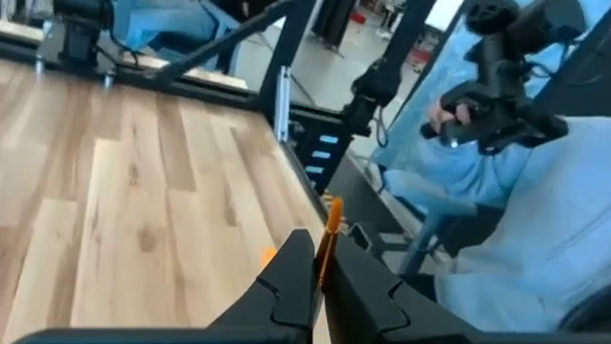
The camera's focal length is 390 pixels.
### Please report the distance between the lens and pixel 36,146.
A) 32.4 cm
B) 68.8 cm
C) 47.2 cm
C)

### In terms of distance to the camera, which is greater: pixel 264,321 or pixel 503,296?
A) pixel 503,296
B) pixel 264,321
A)

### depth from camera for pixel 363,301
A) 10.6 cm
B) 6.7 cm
B)

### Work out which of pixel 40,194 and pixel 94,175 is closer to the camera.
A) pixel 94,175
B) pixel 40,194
B)

